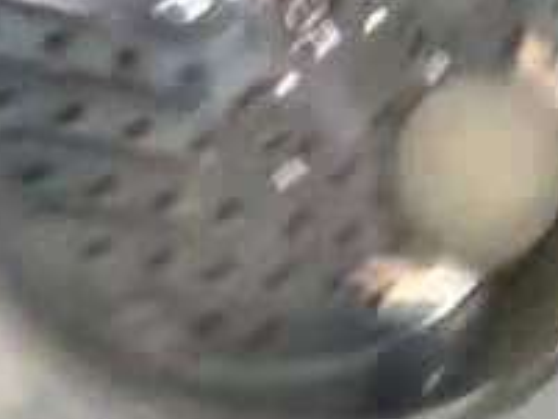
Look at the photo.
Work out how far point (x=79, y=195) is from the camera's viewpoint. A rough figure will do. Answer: 0.33 m.
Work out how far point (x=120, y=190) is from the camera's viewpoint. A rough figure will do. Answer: 0.34 m.
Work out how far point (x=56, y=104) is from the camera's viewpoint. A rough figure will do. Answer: 0.32 m.
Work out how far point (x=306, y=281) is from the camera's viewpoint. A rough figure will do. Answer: 0.37 m.
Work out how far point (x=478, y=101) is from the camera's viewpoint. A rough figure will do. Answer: 0.36 m.
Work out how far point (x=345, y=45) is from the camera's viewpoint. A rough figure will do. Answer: 0.36 m.
